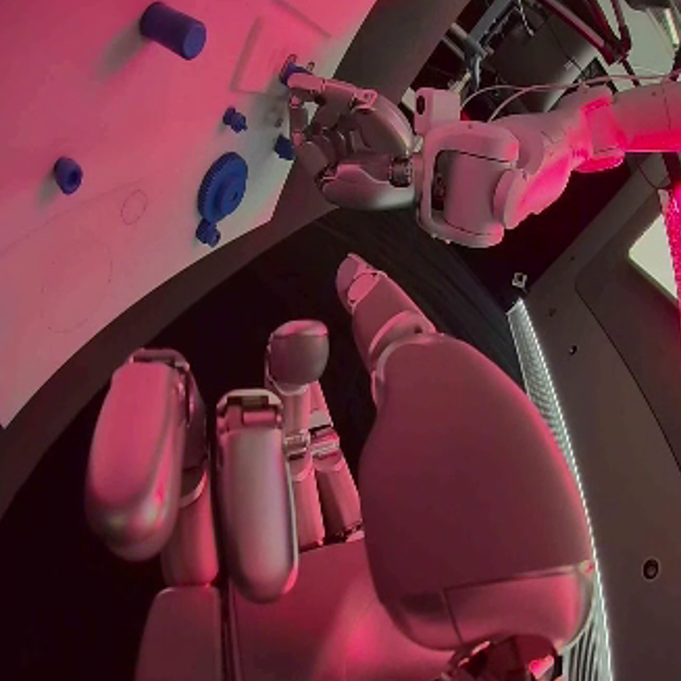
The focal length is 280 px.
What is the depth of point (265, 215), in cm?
37.5
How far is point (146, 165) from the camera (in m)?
0.137
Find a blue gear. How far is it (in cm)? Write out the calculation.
Location: (221, 190)
Endpoints: (207, 219), (239, 156)
Apparent span = √((239 - 207)² + (219 - 156)²) = 71 px
Actual span ≈ 5.7 cm
Distance from the camera = focal length · actual span / apparent span = 280 · 5.7 / 71 = 22.5 cm
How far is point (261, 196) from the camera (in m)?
0.328
